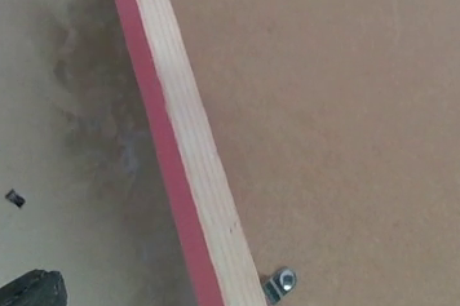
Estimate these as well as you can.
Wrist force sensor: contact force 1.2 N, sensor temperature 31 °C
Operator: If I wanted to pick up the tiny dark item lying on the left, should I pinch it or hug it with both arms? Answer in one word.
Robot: Pinch
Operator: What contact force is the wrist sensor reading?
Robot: The wrist sensor reads a contact force of 1.2 N.
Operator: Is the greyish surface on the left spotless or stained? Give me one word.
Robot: Stained
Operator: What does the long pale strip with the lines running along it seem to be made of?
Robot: It seems to be made of wood.
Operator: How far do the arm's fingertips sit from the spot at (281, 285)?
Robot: About 84 millimetres.
